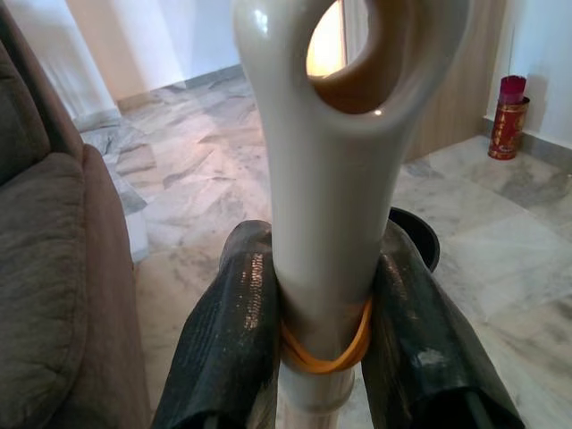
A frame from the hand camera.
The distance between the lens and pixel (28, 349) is 41.3 cm.
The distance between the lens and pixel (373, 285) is 7.1 cm.
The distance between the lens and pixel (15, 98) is 84.2 cm.
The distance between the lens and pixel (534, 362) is 84.4 cm.
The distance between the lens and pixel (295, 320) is 7.2 cm.
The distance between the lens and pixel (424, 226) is 84.1 cm.
